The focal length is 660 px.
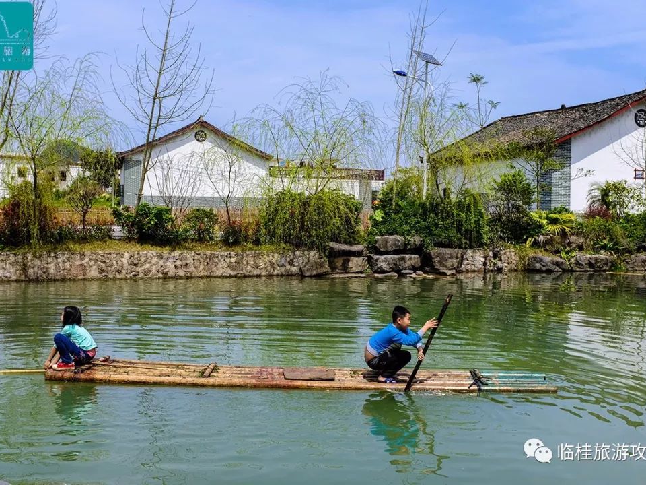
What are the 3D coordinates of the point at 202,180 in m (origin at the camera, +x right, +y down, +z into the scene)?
(-5.36, -2.75, 29.47)

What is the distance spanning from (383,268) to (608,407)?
48.7 ft

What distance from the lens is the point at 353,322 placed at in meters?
12.9

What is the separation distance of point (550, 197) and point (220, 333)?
19034 mm

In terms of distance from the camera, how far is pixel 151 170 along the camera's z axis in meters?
30.4

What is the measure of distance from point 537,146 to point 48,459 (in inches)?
923

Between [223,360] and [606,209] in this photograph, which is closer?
[223,360]

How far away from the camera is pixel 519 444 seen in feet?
21.2

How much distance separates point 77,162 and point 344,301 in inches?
537

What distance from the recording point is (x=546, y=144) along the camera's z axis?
25.4 m

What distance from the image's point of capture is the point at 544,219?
24.8 meters

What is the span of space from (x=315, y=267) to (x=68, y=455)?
16145 millimetres

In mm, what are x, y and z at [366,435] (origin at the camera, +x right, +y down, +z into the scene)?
(438, 1946, 6658)

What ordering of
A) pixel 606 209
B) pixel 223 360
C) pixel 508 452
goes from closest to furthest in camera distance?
pixel 508 452 < pixel 223 360 < pixel 606 209

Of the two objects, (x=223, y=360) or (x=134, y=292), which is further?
(x=134, y=292)

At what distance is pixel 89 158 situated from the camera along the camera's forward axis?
23574mm

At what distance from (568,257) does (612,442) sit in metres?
18.8

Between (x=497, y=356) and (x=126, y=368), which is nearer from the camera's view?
(x=126, y=368)

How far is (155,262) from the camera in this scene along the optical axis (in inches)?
829

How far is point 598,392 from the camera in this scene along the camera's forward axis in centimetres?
818

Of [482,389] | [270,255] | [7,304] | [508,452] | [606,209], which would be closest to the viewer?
[508,452]

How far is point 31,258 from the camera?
64.8 feet

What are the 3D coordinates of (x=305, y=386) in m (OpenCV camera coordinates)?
(-0.21, 1.69, 7.74)
